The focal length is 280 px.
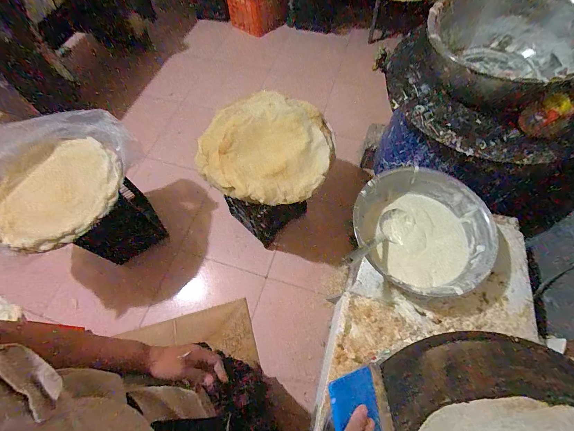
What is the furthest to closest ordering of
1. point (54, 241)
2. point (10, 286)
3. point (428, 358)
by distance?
point (10, 286)
point (54, 241)
point (428, 358)

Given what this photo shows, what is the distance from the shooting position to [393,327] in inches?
29.78

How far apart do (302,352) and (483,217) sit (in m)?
0.922

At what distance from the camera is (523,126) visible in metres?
0.696

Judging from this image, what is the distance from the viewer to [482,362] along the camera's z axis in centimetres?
44.6

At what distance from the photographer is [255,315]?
135.3 cm

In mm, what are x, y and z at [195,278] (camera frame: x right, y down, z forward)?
(-469, 320, 1425)

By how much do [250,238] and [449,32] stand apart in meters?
1.161

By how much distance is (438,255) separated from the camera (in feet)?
2.618

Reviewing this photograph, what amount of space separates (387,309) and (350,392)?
395mm

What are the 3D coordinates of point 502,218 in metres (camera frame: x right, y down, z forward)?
(0.676, 0.008, 0.872)

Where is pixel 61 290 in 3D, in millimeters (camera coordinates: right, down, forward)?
(-1094, 364, 1349)

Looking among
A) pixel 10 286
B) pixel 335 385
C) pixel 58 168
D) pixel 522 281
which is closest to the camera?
pixel 335 385

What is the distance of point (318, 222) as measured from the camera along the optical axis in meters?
1.432

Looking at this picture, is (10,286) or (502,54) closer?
(502,54)

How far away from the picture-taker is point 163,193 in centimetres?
158.4

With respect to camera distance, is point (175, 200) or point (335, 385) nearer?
point (335, 385)

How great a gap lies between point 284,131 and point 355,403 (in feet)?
3.203

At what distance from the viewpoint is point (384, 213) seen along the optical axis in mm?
868

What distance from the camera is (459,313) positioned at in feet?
2.481

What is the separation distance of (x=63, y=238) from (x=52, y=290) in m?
0.576

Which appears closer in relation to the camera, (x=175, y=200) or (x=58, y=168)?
(x=58, y=168)

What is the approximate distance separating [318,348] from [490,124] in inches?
41.83
